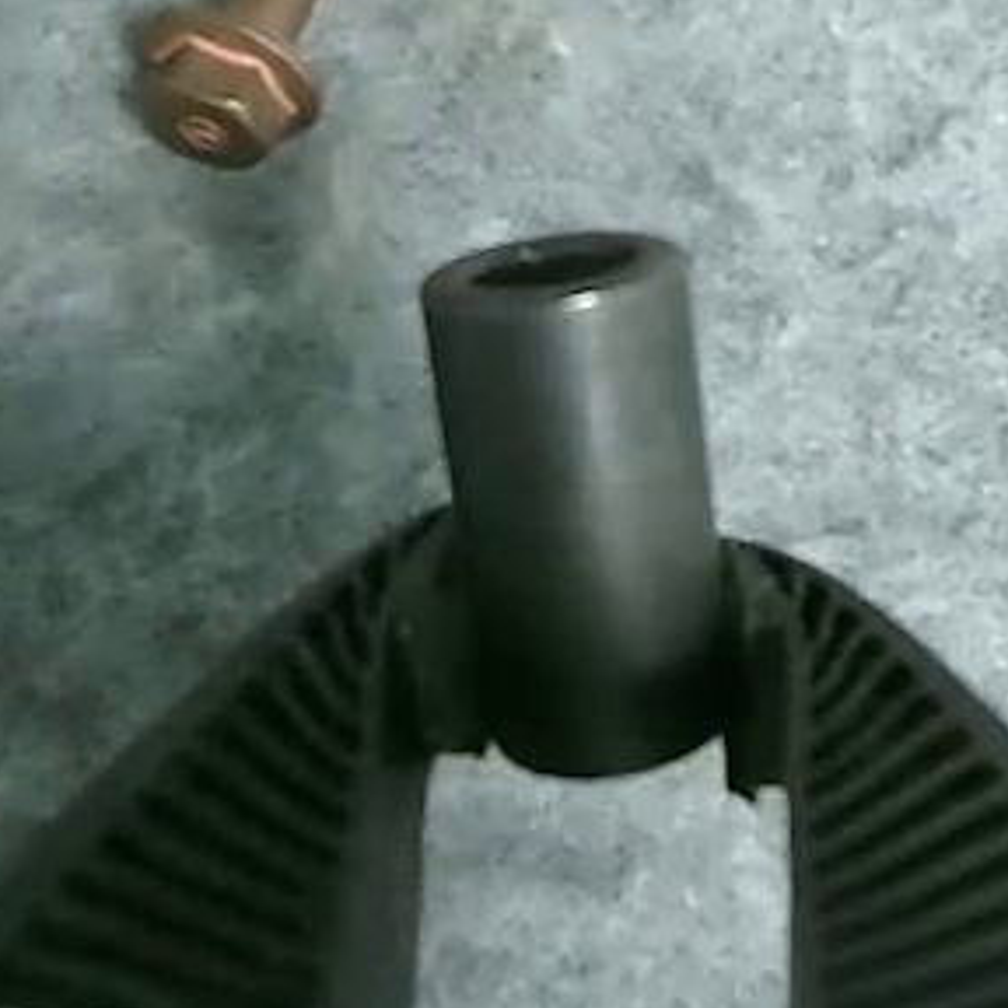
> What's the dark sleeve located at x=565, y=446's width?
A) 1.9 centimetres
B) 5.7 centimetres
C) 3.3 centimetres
A
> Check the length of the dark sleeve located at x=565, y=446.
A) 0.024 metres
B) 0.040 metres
B
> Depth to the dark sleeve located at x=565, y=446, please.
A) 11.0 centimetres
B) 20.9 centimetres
A
